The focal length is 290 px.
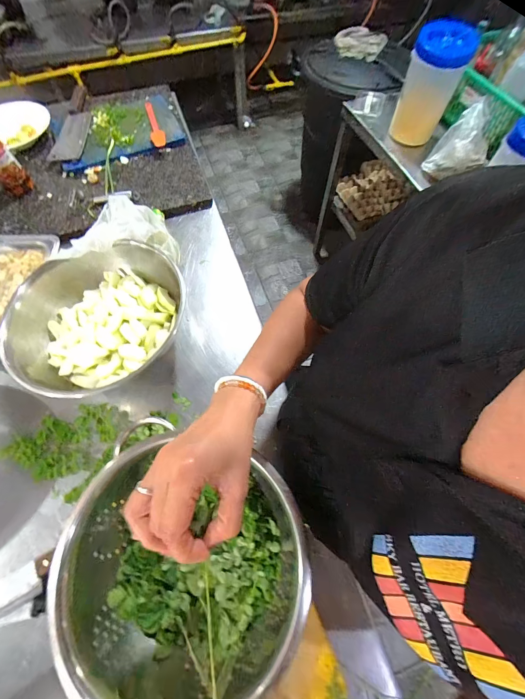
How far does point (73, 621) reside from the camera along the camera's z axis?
1.040 ft

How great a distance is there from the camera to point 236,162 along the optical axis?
235.6cm

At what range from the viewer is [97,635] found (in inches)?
12.75

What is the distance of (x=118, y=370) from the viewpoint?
0.510m

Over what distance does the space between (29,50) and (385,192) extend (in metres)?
2.137

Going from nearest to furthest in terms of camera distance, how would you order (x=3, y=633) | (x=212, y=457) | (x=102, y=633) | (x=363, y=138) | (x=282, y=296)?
(x=212, y=457), (x=102, y=633), (x=3, y=633), (x=363, y=138), (x=282, y=296)

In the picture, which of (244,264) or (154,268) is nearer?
(154,268)

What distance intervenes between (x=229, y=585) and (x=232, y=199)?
2.349 metres

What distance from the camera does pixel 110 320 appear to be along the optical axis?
53.2cm

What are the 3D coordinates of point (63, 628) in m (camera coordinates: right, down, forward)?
(-0.213, 0.299, 0.309)

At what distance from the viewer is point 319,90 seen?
4.456 ft

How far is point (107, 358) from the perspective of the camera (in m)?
0.525

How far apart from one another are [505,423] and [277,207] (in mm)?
2314

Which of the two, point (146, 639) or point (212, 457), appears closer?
point (212, 457)

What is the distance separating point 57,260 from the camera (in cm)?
52.8

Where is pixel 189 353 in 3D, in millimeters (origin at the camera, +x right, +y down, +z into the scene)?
(-150, 8, 597)

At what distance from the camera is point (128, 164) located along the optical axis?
0.822 meters

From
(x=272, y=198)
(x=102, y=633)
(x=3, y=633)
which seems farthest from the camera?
(x=272, y=198)

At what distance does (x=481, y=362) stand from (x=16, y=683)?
684mm

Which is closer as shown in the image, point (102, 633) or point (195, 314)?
point (102, 633)

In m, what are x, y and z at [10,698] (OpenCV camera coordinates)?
(-0.339, 0.469, 0.387)

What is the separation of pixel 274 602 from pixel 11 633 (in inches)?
15.20

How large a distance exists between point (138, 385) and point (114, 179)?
61.5 centimetres
